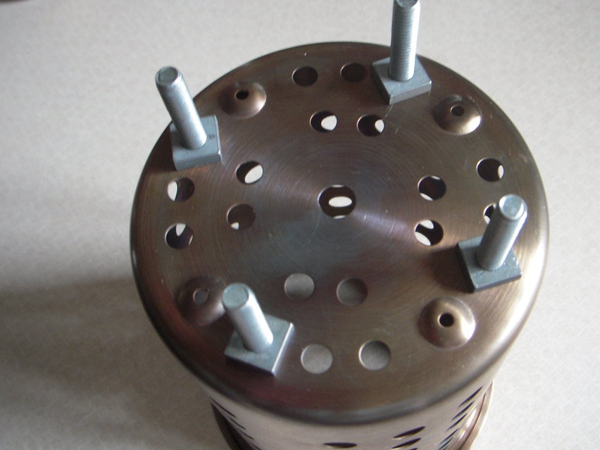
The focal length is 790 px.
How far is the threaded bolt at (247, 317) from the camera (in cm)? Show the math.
Edges: (231, 284), (263, 352)
Actual size ≈ 1.7 cm
Size in pixels = sqrt((263 - 231)^2 + (352 - 284)^2) = 75 px
Distance from the camera = focal length * actual size / size in pixels = 790 * 1.7 / 75 = 17.9 cm
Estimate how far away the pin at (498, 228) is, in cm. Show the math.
Edges: (518, 196), (485, 270)
Actual size ≈ 1.9 cm
Size in pixels = sqrt((518 - 485)^2 + (270 - 196)^2) = 81 px
Distance from the camera = focal length * actual size / size in pixels = 790 * 1.9 / 81 = 18.5 cm
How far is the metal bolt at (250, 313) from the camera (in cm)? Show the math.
Edges: (231, 283), (263, 352)
Actual size ≈ 1.7 cm
Size in pixels = sqrt((263 - 231)^2 + (352 - 283)^2) = 76 px
Distance from the camera = focal length * actual size / size in pixels = 790 * 1.7 / 76 = 17.7 cm
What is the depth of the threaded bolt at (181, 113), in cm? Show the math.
Edges: (163, 67), (198, 149)
Actual size ≈ 2.2 cm
Size in pixels = sqrt((198 - 163)^2 + (149 - 67)^2) = 89 px
Distance from the camera = focal length * actual size / size in pixels = 790 * 2.2 / 89 = 19.5 cm
